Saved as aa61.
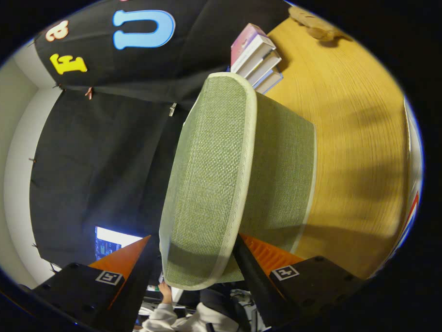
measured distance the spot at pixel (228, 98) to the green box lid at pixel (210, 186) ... 0.082 meters
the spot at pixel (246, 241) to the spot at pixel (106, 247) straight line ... 1.026 meters
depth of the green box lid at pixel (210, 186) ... 0.113 meters
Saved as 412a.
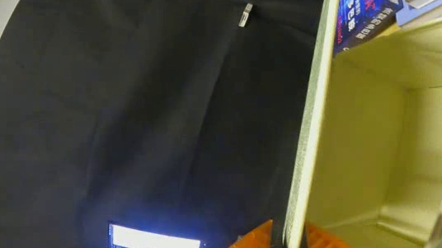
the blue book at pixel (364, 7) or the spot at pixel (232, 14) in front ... The blue book at pixel (364, 7)
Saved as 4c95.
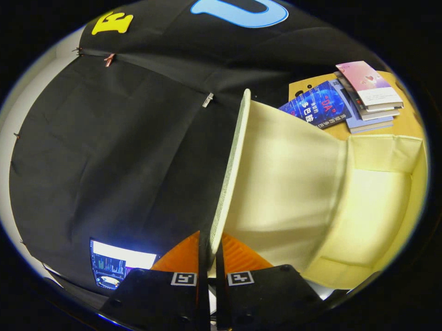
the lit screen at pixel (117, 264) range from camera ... 0.438 meters
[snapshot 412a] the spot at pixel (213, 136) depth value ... 1.016 meters
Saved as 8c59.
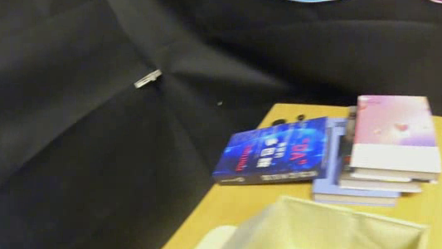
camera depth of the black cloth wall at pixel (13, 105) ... 0.639 meters
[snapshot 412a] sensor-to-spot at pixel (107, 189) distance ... 0.980 meters
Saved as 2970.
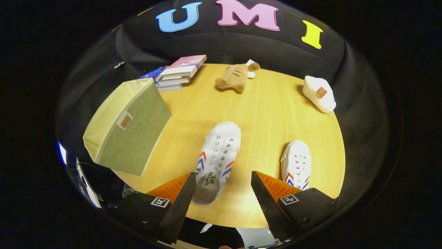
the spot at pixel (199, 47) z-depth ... 0.547 meters
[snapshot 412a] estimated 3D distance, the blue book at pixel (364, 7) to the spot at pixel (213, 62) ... 0.653 meters
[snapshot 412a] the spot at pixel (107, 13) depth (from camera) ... 0.988 meters
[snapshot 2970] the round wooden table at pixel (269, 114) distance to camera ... 0.363 meters
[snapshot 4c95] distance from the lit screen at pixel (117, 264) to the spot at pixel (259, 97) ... 1.320 meters
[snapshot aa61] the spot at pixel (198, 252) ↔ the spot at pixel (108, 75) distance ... 1.189 meters
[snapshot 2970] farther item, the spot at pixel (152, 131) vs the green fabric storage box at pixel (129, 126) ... The spot at pixel (152, 131)
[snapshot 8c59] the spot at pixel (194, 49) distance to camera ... 0.947 meters
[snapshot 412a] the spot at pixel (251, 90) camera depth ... 1.028 meters
